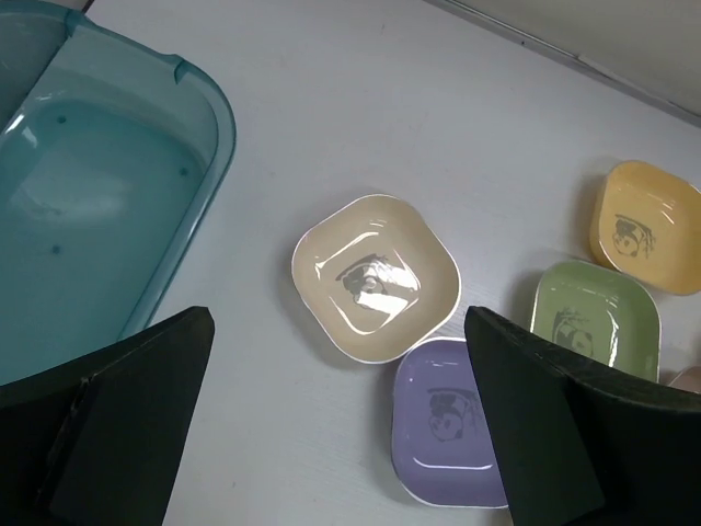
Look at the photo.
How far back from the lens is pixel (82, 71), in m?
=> 0.410 m
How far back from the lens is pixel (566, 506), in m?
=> 0.082 m
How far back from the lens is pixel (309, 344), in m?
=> 0.407 m
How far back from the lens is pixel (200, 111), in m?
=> 0.379 m
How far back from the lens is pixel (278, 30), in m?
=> 0.484 m
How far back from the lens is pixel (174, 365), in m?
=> 0.120 m
